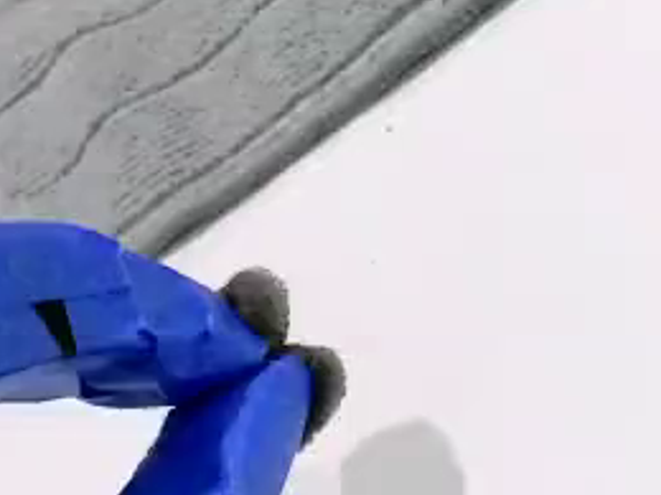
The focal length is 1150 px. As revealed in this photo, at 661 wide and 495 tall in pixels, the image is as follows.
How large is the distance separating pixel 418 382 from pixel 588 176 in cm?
3.7

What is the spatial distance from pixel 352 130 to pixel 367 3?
23 mm

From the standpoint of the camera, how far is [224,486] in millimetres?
111

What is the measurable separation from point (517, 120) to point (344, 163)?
0.113 feet

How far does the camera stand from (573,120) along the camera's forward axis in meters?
0.156

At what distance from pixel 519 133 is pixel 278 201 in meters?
0.050

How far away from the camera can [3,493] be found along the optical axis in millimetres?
223

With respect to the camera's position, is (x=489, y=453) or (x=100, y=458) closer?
(x=489, y=453)

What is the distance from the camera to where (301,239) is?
0.189 metres

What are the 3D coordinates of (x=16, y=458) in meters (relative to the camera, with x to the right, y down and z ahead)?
(-0.060, 0.040, 0.224)

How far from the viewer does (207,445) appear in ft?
0.387

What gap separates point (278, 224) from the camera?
0.194m

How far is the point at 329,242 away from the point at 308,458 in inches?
1.36

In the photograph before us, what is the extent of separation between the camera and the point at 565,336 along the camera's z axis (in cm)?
14.6

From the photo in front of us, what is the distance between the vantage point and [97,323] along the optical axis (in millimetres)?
104

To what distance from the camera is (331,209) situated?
0.186 m

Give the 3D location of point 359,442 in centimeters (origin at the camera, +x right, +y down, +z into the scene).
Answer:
(0.4, 2.8, 16.6)

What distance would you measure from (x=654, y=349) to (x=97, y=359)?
0.068 m

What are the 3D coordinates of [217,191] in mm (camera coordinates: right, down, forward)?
(-20, -10, 206)
